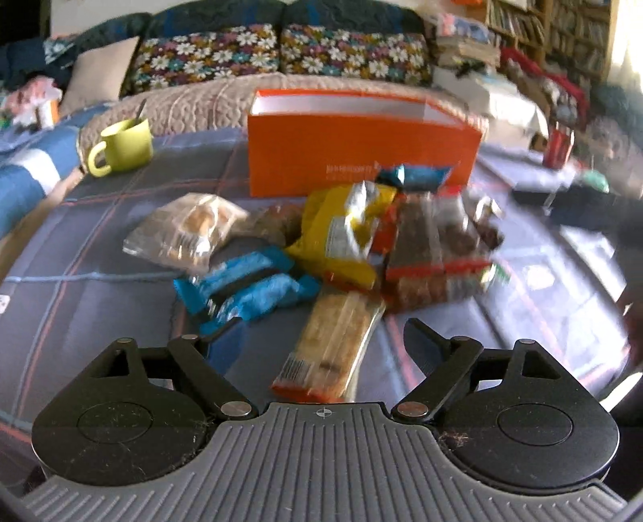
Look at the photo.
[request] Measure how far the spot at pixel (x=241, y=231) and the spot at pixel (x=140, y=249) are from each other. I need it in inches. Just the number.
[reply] 3.8
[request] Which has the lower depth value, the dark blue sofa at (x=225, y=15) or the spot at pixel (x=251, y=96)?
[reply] spot at pixel (x=251, y=96)
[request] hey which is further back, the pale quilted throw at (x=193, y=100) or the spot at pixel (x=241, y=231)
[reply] pale quilted throw at (x=193, y=100)
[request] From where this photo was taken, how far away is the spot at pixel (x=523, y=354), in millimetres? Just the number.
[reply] 77
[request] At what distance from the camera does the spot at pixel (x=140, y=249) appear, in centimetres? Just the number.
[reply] 23.3
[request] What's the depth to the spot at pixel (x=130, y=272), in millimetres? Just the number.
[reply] 240
